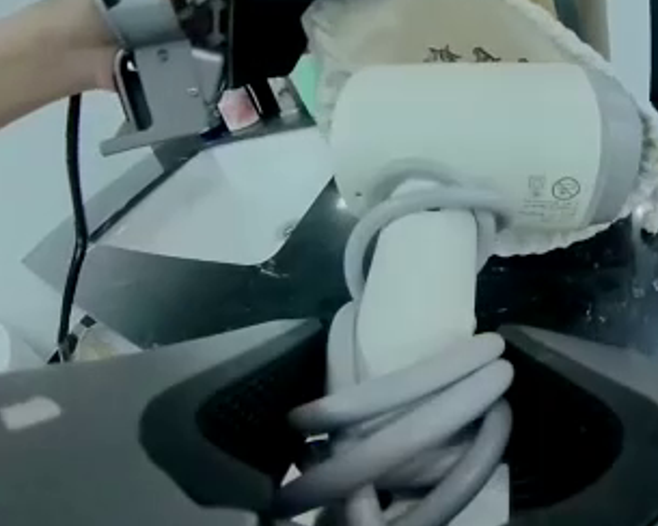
- Could you estimate how far the spot at [380, 386] is from the camera? A rough figure will do.
- Around 9 cm.
- What's the distance to the spot at [259, 294] from the camera position? A rough figure will do.
- Around 23 cm.
- what depth is the spot at [348, 417] at
A rough figure will do.
- It's about 9 cm away.
- Depth ordering question: the spot at [251, 361] in front of the spot at [350, 121] relative to the camera? Return a boolean.
- true
- What depth does the camera see the spot at [542, 177] at? A rough figure will do.
- Somewhere near 10 cm.
- Please report the distance between the lens and the spot at [171, 210]. A rough figure will do.
- Close to 43 cm.
